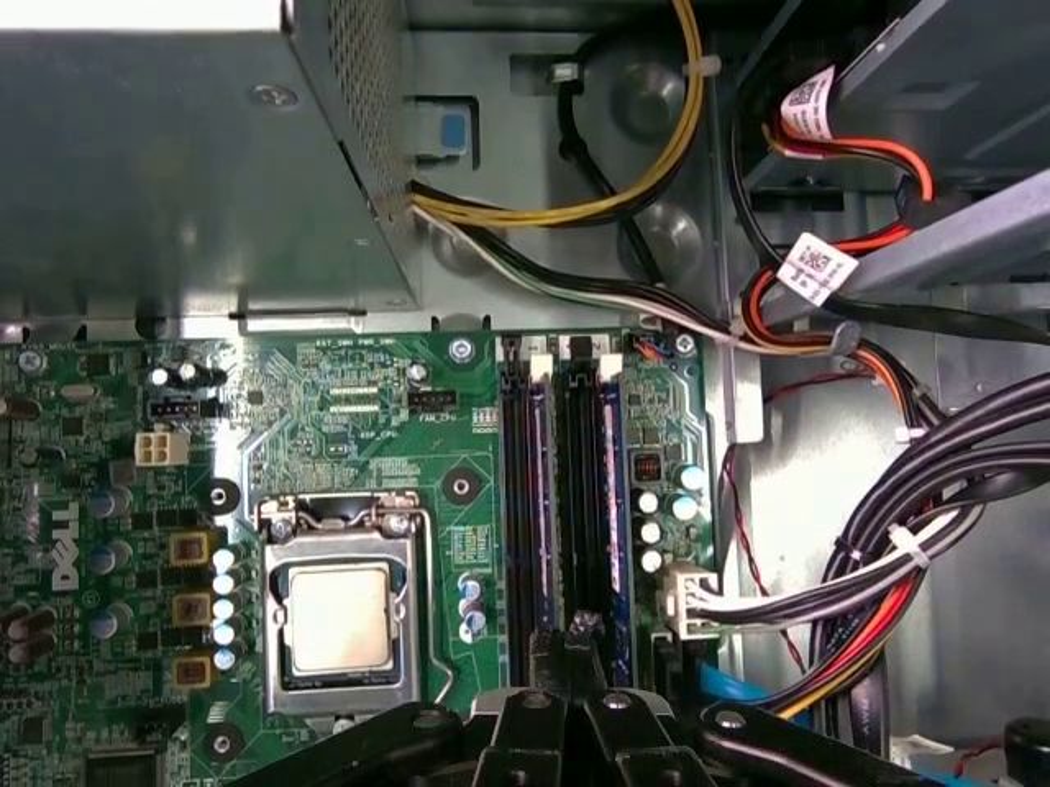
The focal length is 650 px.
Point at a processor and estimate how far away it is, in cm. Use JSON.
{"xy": [338, 620], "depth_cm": 19.6}
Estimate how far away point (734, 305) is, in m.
0.221
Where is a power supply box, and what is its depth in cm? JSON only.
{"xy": [181, 163], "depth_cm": 9.9}
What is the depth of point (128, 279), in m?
0.165
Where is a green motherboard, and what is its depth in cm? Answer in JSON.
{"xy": [376, 427], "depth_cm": 20.6}
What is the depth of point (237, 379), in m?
0.204
